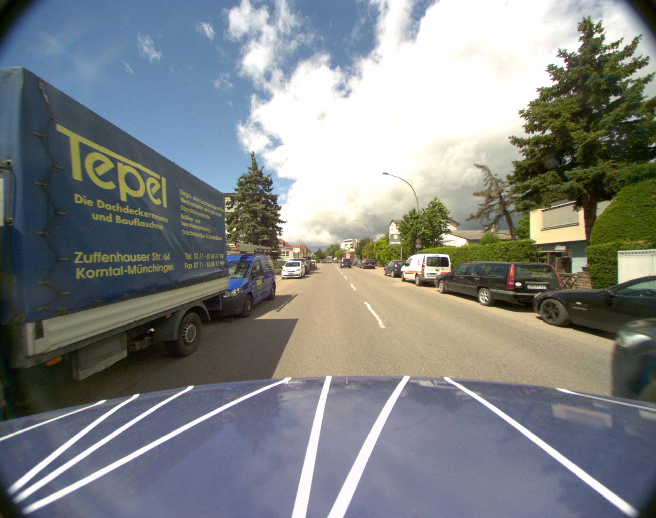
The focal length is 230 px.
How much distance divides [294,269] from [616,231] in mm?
16432

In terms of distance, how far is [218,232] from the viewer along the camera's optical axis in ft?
15.7

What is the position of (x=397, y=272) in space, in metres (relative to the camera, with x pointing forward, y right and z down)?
(18.01, 5.32, 0.84)

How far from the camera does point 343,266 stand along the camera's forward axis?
3683 centimetres

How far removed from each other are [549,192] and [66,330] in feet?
50.6

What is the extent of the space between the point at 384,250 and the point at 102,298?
38.5 meters

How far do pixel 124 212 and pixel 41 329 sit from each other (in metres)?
1.30

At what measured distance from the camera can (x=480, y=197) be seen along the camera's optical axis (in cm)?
1442

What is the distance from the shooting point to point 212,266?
454cm

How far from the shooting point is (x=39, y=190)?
179cm

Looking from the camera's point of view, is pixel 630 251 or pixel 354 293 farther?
pixel 354 293

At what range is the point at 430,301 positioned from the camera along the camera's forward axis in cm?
891

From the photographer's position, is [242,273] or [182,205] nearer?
[182,205]

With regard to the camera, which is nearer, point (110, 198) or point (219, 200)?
point (110, 198)

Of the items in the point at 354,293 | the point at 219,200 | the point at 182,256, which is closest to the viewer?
the point at 182,256

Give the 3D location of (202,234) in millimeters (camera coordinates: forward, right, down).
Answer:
(4204, -2321, -489)

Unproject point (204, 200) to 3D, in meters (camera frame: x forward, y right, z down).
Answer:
(4.29, -2.32, -1.13)

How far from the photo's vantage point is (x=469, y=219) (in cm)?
1479

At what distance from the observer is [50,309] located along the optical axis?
1.84m

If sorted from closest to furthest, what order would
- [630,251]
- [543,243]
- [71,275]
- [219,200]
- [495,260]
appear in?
[71,275]
[219,200]
[630,251]
[495,260]
[543,243]

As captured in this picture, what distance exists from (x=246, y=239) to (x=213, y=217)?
1784 cm

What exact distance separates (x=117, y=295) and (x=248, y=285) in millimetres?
4192

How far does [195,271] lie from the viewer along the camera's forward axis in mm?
3927
